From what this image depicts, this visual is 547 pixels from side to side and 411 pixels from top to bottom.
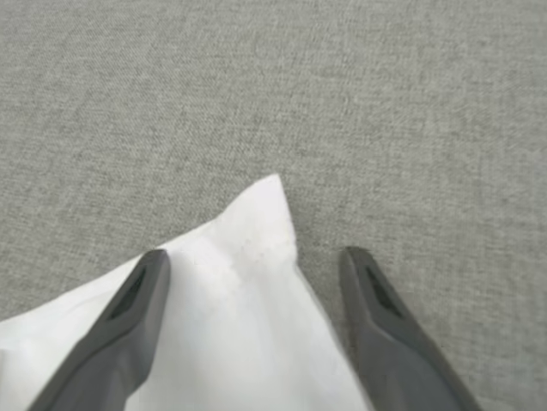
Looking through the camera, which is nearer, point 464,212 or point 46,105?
point 464,212

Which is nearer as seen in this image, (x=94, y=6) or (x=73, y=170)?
(x=73, y=170)

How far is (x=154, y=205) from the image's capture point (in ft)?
0.452

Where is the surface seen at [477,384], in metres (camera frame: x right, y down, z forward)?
(0.049, 0.043, 0.107)

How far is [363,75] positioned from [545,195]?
0.227 feet

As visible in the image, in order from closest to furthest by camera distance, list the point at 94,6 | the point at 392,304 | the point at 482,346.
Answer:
the point at 392,304 < the point at 482,346 < the point at 94,6

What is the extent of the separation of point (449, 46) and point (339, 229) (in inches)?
3.17

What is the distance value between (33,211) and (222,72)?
8.6 cm

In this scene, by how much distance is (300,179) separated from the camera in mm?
137

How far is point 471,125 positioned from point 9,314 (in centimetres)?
15.7

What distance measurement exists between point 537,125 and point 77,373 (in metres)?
0.143

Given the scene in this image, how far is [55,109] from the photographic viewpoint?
0.164 m

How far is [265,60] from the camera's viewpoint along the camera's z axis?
0.162 metres

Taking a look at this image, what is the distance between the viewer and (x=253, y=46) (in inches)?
6.52

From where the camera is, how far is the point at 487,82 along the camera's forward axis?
0.144 m

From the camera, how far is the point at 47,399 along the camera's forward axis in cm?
6.3

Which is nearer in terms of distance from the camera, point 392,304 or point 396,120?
point 392,304

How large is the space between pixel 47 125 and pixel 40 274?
6.3 cm

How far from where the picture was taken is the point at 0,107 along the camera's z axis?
169mm

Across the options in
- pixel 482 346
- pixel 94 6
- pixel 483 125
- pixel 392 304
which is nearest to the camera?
pixel 392 304

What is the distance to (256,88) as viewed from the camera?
0.156m

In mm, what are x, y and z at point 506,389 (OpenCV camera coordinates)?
(56, 44, 106)

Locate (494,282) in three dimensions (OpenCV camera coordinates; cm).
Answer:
(5.9, 2.0, 11.7)
